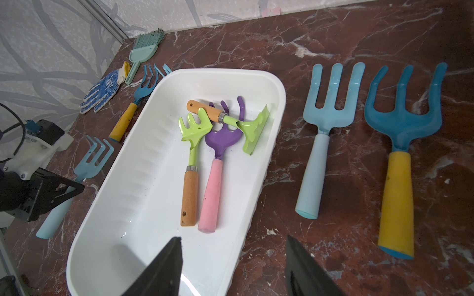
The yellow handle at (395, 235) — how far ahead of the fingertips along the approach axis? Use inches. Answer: 1.9 in
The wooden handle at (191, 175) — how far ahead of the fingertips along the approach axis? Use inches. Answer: 6.5 in
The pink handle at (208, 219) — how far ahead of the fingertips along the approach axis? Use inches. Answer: 4.1 in
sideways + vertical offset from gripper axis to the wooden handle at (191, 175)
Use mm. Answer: 68 mm left, 70 mm down
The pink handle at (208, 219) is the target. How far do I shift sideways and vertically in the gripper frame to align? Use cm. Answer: 3.4 cm left, 9.8 cm down
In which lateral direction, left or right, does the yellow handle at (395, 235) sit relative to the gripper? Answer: right
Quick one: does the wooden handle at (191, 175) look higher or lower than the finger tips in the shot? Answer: higher
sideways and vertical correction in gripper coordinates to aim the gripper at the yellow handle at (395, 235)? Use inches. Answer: 6.2 in right, 2.1 in down
